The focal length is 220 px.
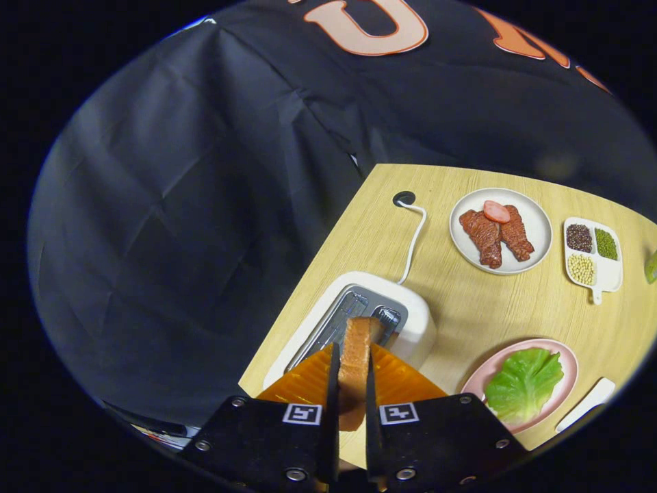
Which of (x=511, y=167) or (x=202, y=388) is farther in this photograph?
(x=202, y=388)

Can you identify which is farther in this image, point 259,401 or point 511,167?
point 511,167

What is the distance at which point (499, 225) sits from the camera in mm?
315

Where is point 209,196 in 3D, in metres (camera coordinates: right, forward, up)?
(-0.409, 0.676, 0.195)

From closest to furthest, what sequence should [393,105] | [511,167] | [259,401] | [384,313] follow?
[259,401], [384,313], [511,167], [393,105]

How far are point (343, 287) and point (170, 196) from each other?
68.1cm

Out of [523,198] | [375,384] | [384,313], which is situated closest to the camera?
[375,384]

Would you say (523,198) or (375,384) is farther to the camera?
(523,198)

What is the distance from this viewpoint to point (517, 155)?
0.405m

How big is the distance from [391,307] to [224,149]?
775 mm

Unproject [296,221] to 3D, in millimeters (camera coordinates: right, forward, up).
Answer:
(-136, 940, 121)

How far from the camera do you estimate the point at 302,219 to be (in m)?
0.943

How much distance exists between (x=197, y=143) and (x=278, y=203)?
42.6 centimetres

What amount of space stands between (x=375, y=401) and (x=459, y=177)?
0.573 m

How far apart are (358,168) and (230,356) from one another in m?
1.098

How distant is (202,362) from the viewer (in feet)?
2.369

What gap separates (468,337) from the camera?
0.272 metres

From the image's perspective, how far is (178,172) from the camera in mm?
578

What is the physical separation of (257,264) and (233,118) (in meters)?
0.655

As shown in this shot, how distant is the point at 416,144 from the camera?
0.704m

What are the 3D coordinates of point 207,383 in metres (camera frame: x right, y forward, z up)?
(-0.582, 0.724, -0.692)

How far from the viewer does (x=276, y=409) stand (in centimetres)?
6.0

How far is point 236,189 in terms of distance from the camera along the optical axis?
0.737 meters
